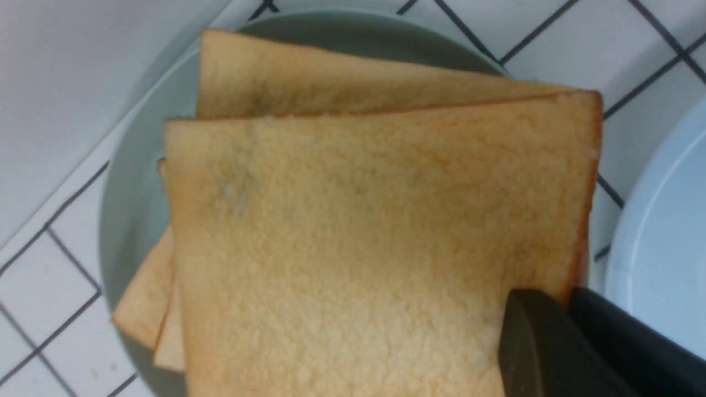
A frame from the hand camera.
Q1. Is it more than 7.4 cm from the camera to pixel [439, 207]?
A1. Yes.

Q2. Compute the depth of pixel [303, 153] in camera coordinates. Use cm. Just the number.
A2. 13.5

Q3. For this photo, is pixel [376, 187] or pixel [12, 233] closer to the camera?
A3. pixel [376, 187]

